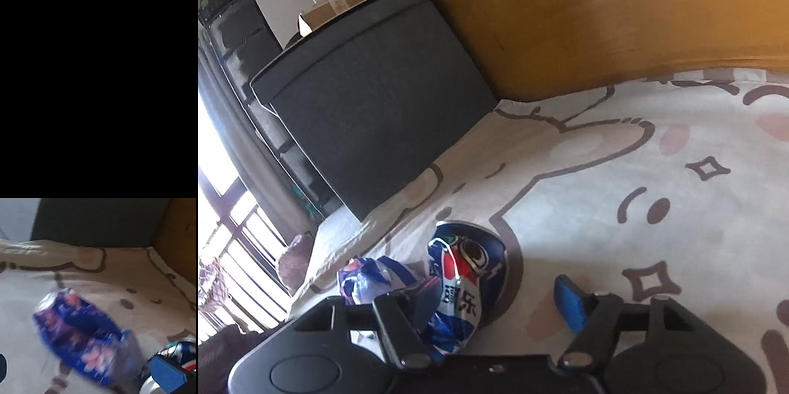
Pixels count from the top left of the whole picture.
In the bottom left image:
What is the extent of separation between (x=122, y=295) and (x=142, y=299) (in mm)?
41

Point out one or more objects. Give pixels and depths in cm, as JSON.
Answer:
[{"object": "blue wrapper", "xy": [82, 340], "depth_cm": 21.5}]

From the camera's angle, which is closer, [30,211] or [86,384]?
[86,384]

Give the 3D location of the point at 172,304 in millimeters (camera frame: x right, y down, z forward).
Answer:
(150, 16, 420)

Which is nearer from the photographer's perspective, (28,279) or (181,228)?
(28,279)

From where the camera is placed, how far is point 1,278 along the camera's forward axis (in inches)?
11.28

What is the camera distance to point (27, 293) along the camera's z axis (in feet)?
0.930

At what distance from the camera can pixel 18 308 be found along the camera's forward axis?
0.821 feet

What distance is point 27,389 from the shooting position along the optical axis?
170 mm

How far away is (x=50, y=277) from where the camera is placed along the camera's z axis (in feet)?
1.116

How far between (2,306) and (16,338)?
2.10 inches

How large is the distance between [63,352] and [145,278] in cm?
30.7

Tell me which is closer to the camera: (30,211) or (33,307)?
(33,307)

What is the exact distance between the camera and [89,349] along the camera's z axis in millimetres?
212

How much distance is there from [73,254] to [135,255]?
18.8cm

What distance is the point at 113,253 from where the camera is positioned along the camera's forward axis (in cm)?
47.6

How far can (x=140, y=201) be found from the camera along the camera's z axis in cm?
45.9

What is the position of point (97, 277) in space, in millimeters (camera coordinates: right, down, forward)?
(-1, -33, 396)
